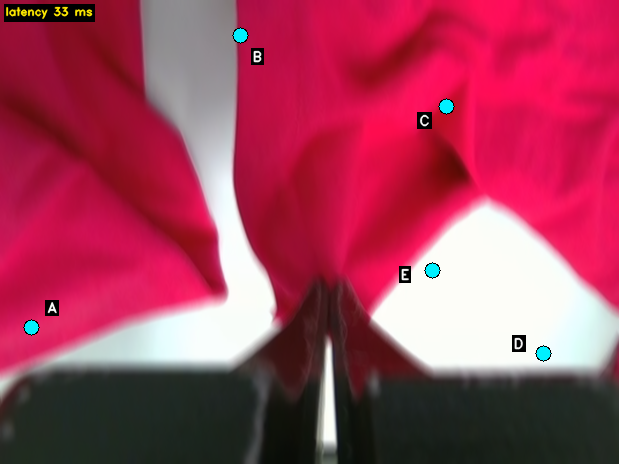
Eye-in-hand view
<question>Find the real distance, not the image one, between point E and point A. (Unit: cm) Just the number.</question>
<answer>20.4</answer>
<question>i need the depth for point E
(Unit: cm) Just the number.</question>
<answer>26.8</answer>
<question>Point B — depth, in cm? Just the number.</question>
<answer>17.4</answer>
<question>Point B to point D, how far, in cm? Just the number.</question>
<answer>31.2</answer>
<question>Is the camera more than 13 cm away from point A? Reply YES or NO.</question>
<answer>YES.</answer>
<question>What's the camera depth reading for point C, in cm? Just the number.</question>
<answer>20.9</answer>
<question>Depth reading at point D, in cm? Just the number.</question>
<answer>33.6</answer>
